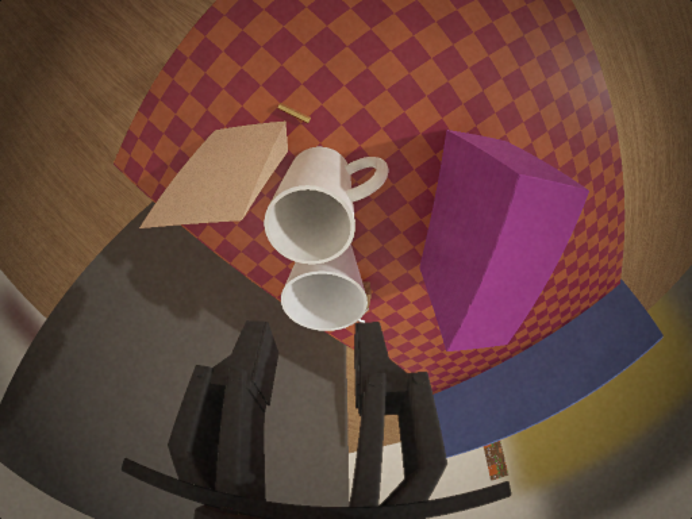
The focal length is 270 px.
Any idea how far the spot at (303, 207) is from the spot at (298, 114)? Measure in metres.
0.10 meters

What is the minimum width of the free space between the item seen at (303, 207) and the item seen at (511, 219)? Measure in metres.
0.07 meters

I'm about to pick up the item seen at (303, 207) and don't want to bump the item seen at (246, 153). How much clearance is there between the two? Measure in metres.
0.01 meters

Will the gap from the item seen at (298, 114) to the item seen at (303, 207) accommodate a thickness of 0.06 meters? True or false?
false

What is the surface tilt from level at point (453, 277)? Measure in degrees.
90 deg

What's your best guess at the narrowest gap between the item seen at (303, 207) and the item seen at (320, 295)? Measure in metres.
0.02 meters

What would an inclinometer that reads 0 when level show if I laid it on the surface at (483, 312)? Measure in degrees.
0 deg

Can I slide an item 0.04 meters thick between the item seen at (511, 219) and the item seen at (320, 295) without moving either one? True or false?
true

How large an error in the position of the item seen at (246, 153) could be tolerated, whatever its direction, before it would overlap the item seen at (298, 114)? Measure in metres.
0.01 meters

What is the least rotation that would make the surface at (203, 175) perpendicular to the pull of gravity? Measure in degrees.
78 deg

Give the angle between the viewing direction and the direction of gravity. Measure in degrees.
37 deg

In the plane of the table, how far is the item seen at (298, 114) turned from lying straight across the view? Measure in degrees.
31 deg

